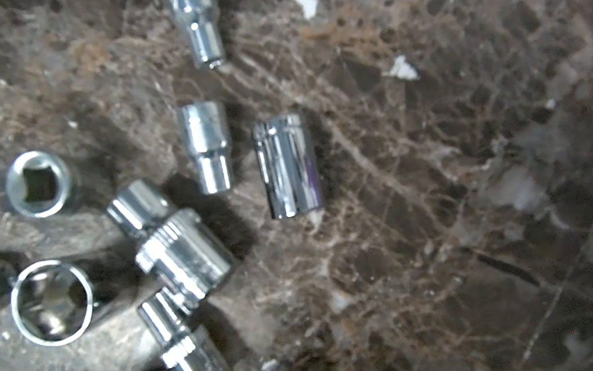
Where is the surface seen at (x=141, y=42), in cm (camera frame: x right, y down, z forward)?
(-3.9, -3.3, 9.8)

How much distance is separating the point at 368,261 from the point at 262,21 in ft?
0.202

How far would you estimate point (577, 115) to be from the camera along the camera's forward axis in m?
0.095

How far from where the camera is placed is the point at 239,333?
0.093 m

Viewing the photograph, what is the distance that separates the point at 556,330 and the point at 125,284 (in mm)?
108

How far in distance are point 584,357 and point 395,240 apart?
55 mm

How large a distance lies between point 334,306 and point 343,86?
0.051 m

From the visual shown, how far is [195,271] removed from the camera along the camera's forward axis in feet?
0.260

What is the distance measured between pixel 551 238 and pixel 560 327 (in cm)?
2.1

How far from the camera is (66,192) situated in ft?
0.256

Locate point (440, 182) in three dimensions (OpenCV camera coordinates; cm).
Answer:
(3.6, 0.0, 9.5)

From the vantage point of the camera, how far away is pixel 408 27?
9.7 cm

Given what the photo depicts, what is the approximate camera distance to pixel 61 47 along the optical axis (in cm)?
9.8

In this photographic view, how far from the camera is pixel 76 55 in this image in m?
0.098

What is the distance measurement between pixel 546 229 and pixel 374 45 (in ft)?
0.199

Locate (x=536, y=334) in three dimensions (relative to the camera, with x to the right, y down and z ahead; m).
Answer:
(0.061, 0.035, 0.092)

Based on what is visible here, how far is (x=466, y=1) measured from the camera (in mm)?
97

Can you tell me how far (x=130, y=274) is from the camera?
93mm
